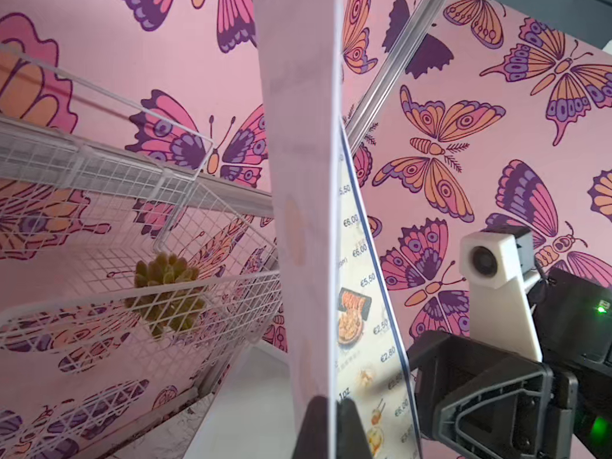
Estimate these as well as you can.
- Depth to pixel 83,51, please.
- 30.3 centimeters or so.
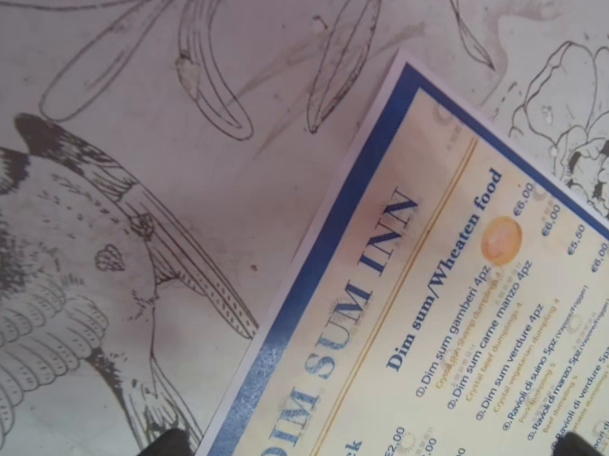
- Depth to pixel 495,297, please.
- 14.8 centimeters or so.
